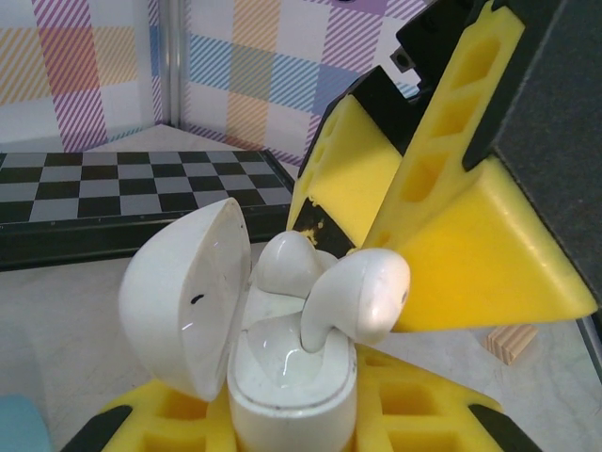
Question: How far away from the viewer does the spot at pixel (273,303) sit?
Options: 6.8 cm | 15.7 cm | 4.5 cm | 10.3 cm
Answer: 6.8 cm

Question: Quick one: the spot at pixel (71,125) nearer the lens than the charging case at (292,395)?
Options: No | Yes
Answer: No

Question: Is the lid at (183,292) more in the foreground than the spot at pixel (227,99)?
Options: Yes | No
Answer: Yes

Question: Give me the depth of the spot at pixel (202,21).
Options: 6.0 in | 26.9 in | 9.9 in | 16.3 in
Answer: 26.9 in

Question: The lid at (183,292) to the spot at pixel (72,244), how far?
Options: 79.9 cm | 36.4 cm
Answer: 36.4 cm

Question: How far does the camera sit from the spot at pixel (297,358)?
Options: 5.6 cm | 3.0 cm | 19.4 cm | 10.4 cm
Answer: 5.6 cm

